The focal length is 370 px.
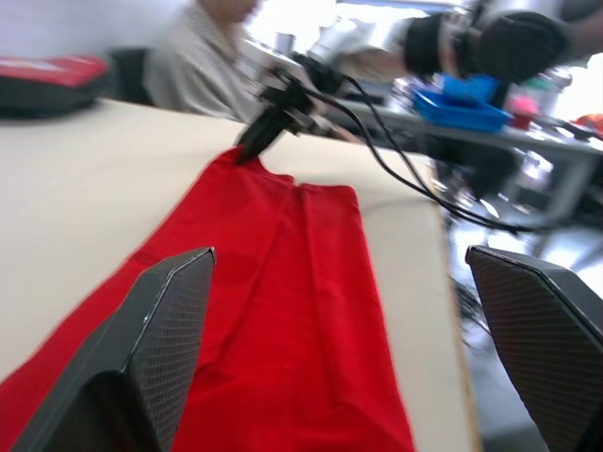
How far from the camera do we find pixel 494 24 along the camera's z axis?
314 millimetres

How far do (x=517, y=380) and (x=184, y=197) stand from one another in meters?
0.346

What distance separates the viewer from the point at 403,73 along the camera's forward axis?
397 millimetres

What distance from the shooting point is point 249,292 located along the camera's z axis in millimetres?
262

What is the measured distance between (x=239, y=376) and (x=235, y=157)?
29.0 cm

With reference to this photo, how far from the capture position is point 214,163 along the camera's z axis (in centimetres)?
43.2

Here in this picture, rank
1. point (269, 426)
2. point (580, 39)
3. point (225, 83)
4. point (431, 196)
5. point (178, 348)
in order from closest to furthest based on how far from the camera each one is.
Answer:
point (178, 348) → point (269, 426) → point (580, 39) → point (431, 196) → point (225, 83)

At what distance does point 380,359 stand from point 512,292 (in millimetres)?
157

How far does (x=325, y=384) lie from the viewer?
0.202 meters

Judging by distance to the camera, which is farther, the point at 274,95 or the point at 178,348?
the point at 274,95

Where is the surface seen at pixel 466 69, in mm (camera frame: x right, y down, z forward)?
(163, -153, 361)

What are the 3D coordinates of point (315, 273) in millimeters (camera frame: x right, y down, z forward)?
(11, 38, 290)

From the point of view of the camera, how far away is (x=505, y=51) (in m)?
0.319

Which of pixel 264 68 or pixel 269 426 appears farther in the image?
pixel 264 68

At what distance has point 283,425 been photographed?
0.180 meters

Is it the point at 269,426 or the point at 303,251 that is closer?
the point at 269,426

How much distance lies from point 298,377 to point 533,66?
318 millimetres

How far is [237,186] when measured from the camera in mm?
400

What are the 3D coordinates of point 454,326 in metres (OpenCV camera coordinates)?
(0.110, 0.073, 0.264)

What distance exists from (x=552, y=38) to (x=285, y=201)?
0.892ft

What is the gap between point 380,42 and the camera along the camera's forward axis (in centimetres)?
38.1

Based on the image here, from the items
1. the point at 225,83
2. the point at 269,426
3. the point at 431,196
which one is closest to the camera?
the point at 269,426
